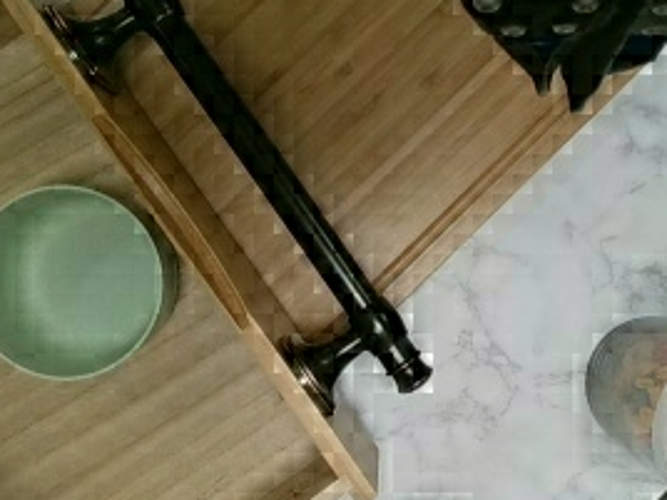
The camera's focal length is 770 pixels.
**Question:** How far does pixel (556, 476) lie from the point of view of this shot? Reply in plain English.
**Answer:** It's about 540 millimetres away.

**Question:** What's the spatial distance between pixel (556, 476) and the handle at (250, 160)? Reply in plain English.
**Answer:** The distance is about 310 millimetres.

**Question:** What's the straight distance from pixel (267, 48) over to pixel (456, 309)? Reply in plain English.
**Answer:** Just about 222 millimetres.

**Question:** In terms of depth, which comes first from the camera: pixel (267, 48) or the handle at (250, 160)? Reply in plain English.
**Answer:** That's the handle at (250, 160).

**Question:** How far away does pixel (160, 409) sit from the point where this was shot? Reply in plain English.
**Answer:** That's 519 millimetres.

**Question:** From pixel (635, 172), how far is pixel (23, 98)? Reply in plain English.
**Answer:** Looks like 416 millimetres.

